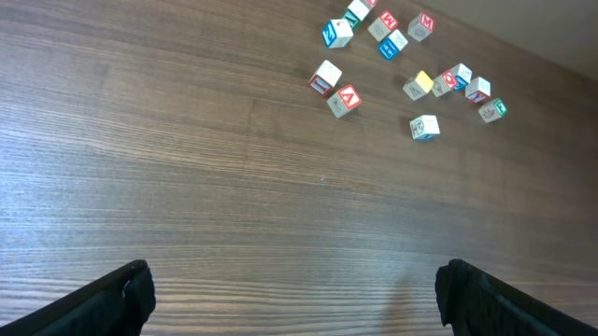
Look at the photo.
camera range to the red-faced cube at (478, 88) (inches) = 21.4
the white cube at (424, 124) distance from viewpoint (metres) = 0.464
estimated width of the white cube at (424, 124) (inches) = 1.6
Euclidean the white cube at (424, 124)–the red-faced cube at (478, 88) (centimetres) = 17.3
